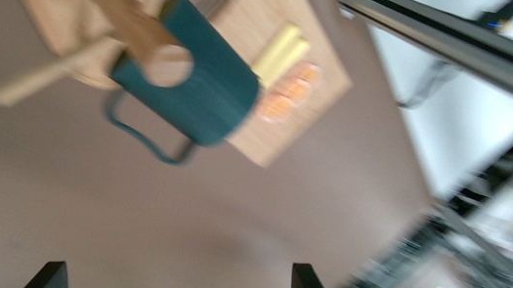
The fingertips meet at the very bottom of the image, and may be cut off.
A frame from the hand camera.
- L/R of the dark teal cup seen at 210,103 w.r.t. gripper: right
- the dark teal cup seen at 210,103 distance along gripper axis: 11.4 cm
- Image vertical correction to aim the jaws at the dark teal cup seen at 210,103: up
